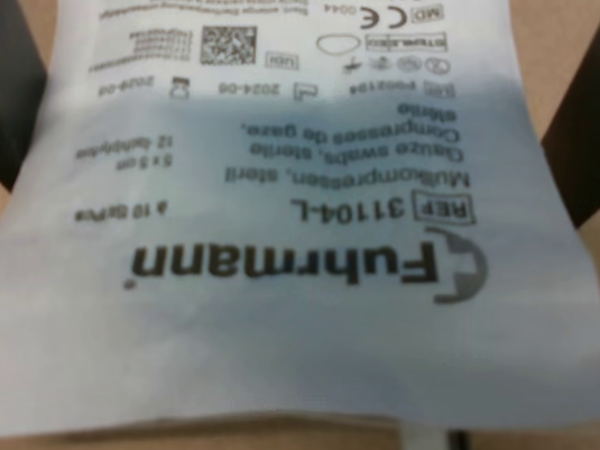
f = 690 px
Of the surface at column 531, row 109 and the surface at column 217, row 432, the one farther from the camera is the surface at column 531, row 109.
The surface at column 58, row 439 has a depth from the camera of 9.8 cm.
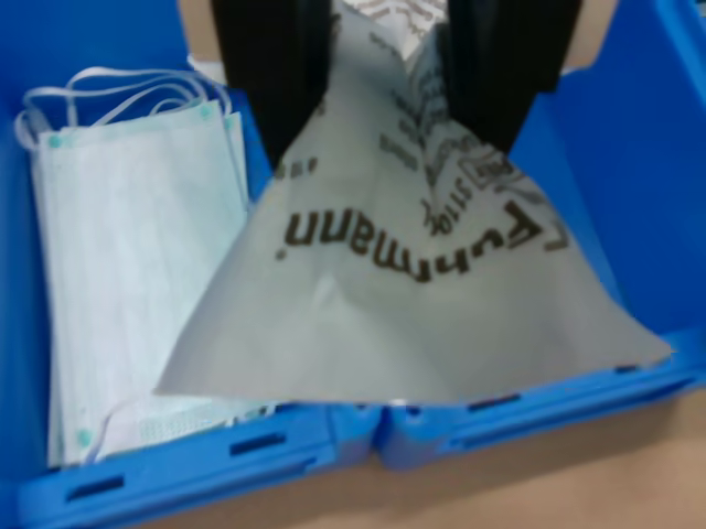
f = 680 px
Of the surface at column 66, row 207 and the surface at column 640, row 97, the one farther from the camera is the surface at column 66, row 207.
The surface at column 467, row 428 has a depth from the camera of 25.9 cm.
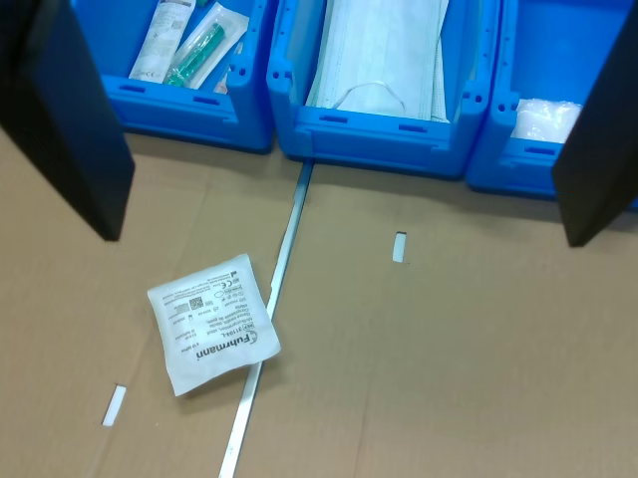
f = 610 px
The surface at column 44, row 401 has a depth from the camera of 41.1 cm.
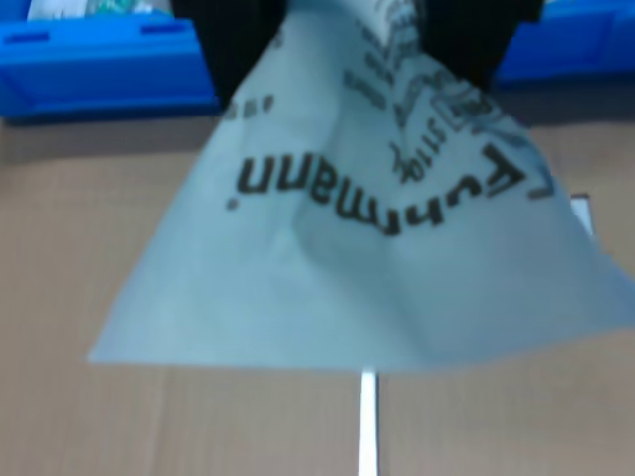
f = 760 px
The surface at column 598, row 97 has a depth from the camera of 33.4 cm.
